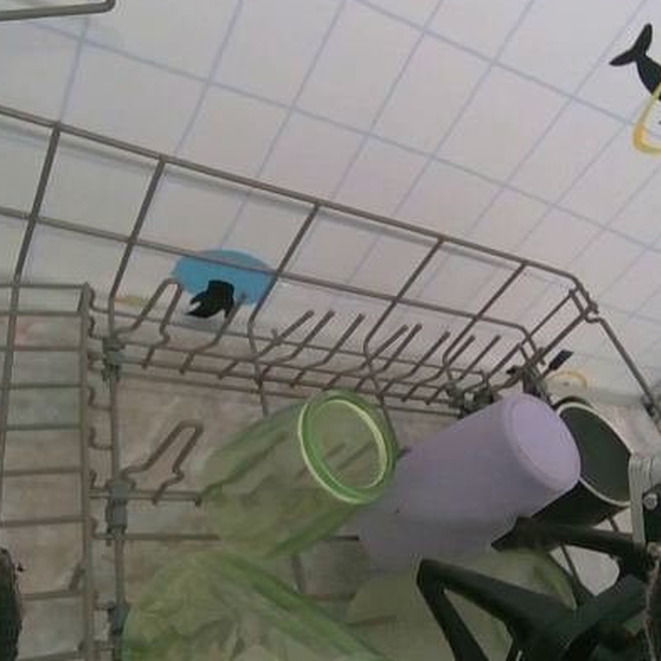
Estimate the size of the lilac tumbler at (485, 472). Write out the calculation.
Real size: about 14.6 cm
Edge pixels: (368, 552), (561, 421)
Size in pixels = sqrt((561 - 368)^2 + (552 - 421)^2) = 233 px
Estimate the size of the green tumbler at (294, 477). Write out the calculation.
Real size: about 11.6 cm
Edge pixels: (210, 523), (388, 428)
Size in pixels = sqrt((388 - 210)^2 + (523 - 428)^2) = 202 px
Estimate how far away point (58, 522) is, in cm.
37.4
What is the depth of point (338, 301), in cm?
62.6
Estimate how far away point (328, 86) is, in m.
0.464
